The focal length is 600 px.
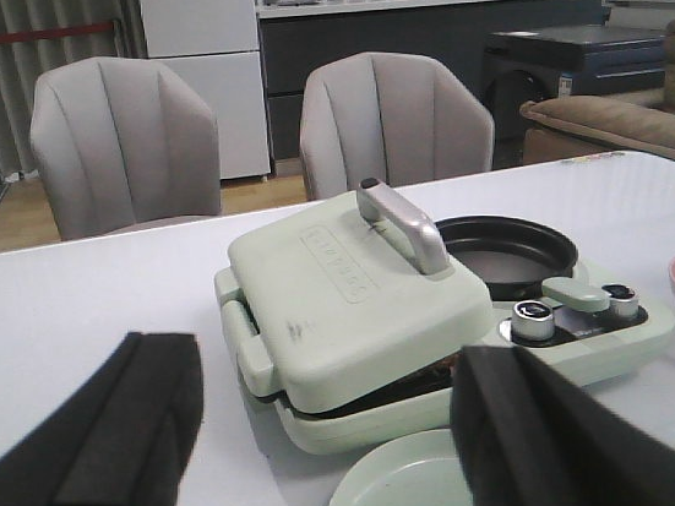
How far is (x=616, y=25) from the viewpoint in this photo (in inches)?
99.39

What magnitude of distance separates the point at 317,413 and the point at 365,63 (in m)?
1.212

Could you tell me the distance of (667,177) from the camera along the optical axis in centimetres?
101.3

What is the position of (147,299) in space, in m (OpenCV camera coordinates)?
(-0.225, 0.055, 0.713)

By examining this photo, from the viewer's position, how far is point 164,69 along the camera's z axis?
67.66 inches

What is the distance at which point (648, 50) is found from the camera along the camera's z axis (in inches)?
81.72

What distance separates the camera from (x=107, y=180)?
1667 mm

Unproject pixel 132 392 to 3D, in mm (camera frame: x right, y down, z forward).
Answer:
(-29, 20, 85)

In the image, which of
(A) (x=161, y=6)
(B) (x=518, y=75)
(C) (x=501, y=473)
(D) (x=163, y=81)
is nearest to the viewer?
(C) (x=501, y=473)

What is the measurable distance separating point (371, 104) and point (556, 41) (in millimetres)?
1021

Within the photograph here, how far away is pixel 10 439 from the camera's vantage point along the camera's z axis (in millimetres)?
504

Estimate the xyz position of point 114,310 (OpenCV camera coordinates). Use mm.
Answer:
(-257, 66, 693)

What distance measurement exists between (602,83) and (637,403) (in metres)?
1.829

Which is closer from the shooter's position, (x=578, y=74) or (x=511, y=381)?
(x=511, y=381)

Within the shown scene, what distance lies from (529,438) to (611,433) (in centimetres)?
1.2

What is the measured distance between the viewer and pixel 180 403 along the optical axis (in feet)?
0.297

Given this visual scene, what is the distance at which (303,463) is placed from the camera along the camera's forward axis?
461 millimetres

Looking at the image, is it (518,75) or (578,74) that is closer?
(578,74)

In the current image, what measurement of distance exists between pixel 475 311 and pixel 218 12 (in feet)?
9.939

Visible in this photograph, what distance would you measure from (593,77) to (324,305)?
1.924m

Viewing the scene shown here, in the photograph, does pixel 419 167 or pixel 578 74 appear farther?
pixel 578 74

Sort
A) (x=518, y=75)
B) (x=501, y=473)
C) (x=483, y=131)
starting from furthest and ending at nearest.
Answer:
(x=518, y=75), (x=483, y=131), (x=501, y=473)

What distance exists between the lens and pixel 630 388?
525 millimetres
